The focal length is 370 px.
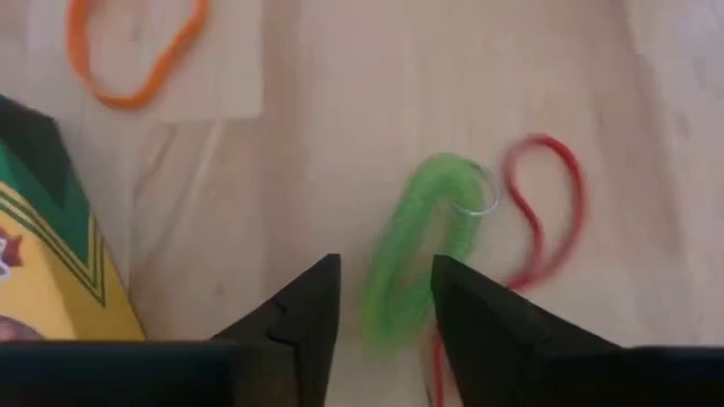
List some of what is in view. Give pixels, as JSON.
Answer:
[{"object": "red rubber band", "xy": [543, 215]}, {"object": "green rubber band", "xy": [419, 254]}]

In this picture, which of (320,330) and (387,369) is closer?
(320,330)

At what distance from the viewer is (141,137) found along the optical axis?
132 millimetres

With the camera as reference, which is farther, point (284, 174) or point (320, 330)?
point (284, 174)

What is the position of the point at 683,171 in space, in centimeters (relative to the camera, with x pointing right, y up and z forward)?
(11.1, 1.2, 12.5)

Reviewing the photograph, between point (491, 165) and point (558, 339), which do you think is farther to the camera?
point (491, 165)

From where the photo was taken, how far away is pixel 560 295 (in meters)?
0.118

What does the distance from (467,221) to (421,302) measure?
31mm

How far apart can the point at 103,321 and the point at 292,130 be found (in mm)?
83

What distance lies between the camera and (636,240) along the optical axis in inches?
4.75

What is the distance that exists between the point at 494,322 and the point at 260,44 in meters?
0.125

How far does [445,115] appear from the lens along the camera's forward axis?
131mm

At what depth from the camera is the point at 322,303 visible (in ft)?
0.248

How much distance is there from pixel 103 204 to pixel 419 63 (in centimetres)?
12.4

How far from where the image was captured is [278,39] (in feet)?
0.453

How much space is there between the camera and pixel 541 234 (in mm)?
122

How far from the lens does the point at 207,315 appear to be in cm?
12.0

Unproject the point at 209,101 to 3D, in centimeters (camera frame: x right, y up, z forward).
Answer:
(-5.5, 3.8, 13.4)
